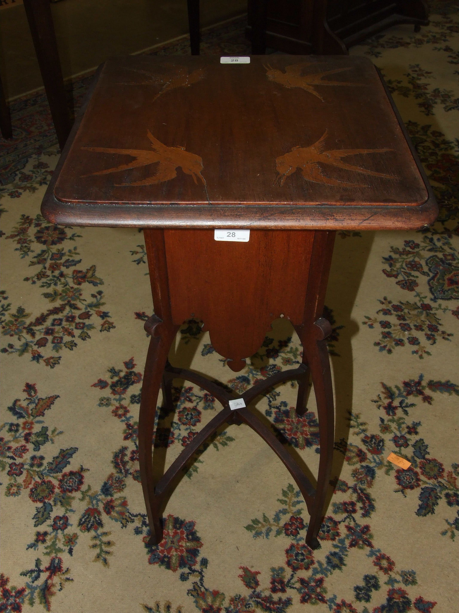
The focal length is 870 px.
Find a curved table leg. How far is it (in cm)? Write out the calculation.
Position in the image: (148, 416)
Edge pixels: (150, 541), (155, 317)
Size in pixels = √((155 - 150)² + (541 - 317)²) = 224 px
Real size ≈ 31.0 cm
Depth = focal length × real size / size in pixels = 870 × 31.0 / 224 = 120.4 cm
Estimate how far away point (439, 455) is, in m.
1.510
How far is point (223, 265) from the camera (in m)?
1.140
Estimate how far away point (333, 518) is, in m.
1.421
